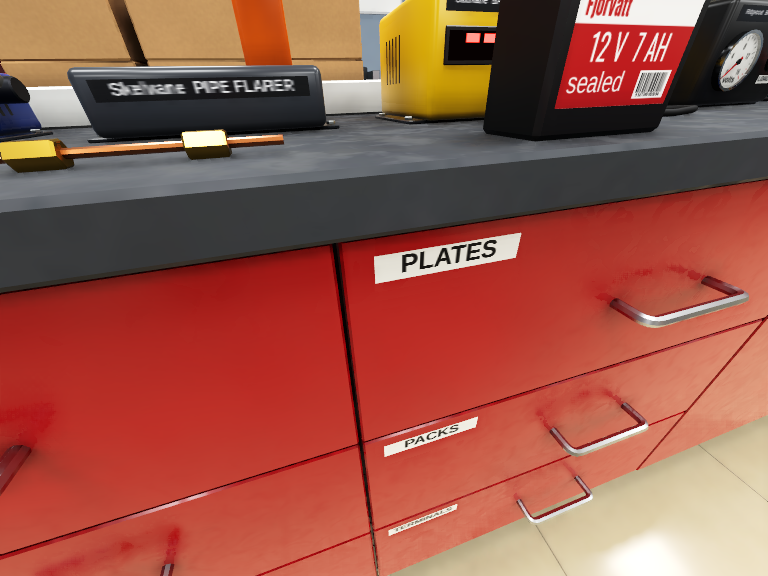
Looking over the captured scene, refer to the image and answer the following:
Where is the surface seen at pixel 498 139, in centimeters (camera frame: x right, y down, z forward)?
(8.9, -11.5, 23.0)

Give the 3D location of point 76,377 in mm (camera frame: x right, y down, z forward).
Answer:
(-194, 56, 187)

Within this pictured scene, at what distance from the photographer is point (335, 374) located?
253 millimetres

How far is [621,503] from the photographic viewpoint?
2.541ft

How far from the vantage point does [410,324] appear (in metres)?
0.249

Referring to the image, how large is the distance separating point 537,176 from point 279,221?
15.7 centimetres

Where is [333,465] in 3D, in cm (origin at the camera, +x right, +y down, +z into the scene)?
(-5.5, 19.4, 32.4)

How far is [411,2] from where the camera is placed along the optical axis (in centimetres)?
34.3

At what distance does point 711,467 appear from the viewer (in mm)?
841

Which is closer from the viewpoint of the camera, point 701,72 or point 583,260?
point 583,260

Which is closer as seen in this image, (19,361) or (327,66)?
(19,361)

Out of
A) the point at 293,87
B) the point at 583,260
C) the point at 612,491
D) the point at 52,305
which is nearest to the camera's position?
the point at 52,305

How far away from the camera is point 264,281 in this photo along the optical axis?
0.626 ft

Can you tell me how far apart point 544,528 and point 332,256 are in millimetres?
926

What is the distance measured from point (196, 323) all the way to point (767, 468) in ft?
4.743

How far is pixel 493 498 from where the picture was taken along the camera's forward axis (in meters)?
0.531

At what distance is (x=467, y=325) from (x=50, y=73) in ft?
2.710

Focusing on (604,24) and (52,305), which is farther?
(604,24)

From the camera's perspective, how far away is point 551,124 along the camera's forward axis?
20.7 centimetres

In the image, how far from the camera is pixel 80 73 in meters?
0.256

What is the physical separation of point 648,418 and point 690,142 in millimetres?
564

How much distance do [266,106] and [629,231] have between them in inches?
14.61

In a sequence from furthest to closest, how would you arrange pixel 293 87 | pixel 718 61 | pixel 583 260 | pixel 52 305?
pixel 718 61
pixel 293 87
pixel 583 260
pixel 52 305
